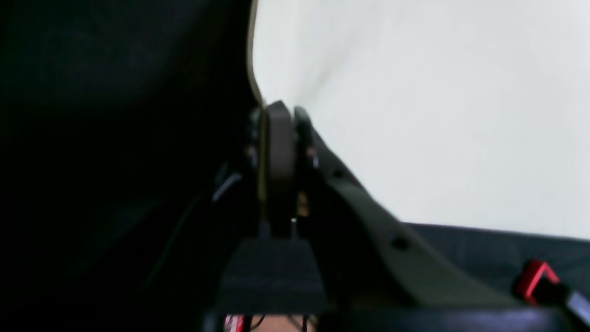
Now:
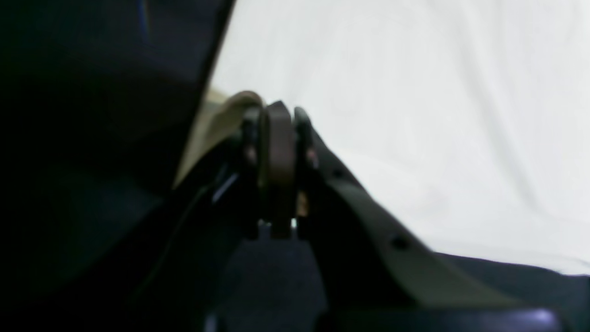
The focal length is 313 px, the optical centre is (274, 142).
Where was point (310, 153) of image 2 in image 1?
on the gripper
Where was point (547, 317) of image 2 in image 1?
on the gripper
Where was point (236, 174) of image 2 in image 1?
on the gripper
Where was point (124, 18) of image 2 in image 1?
out of view
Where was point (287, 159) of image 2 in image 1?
on the gripper
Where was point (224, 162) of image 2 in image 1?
on the gripper
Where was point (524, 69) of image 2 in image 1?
out of view
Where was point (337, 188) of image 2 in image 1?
on the gripper
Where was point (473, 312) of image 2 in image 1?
on the gripper
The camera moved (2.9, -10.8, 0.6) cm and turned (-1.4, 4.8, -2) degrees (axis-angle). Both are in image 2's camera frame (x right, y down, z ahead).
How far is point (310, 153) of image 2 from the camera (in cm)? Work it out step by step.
Same point in image 1: it moves with the camera, so can't triangulate
Depth ~ 9.1 cm
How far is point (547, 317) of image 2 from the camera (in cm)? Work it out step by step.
Same point in image 1: it moves with the camera, so can't triangulate
Depth ~ 4.2 cm
